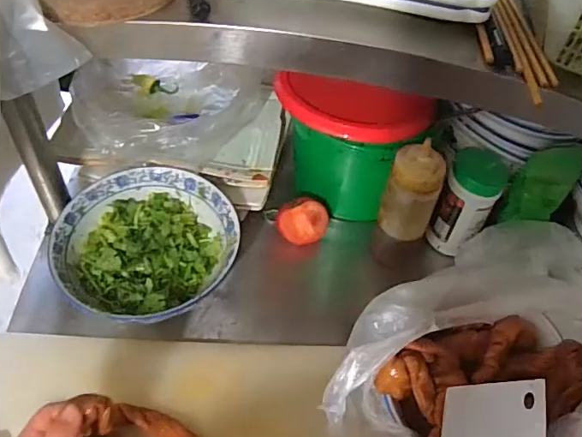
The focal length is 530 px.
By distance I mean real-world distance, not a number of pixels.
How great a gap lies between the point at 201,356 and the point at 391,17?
1.282 ft

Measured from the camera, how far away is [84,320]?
58.5cm

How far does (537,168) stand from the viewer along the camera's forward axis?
577mm

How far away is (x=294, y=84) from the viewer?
0.603 meters

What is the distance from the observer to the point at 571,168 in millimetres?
609

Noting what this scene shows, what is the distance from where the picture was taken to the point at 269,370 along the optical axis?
532mm

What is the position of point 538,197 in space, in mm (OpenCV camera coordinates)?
(308, -38, 608)

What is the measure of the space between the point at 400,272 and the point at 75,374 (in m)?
0.413

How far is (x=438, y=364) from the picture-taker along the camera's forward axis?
0.441 m

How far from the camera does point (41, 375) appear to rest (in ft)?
1.636

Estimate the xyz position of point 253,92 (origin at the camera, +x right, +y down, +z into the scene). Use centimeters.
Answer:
(-4.5, -16.4, 66.7)

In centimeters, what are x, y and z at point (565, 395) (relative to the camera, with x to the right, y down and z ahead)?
(24.3, 14.0, 39.4)

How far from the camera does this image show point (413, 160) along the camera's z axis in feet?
1.765

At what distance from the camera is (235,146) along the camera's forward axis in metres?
0.683
